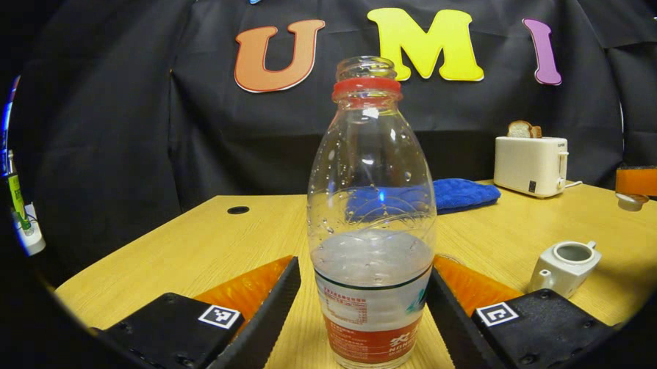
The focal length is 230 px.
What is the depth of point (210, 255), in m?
0.254
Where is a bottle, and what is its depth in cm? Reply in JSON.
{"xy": [372, 197], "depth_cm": 9.7}
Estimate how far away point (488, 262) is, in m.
0.228
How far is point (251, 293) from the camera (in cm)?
9.1
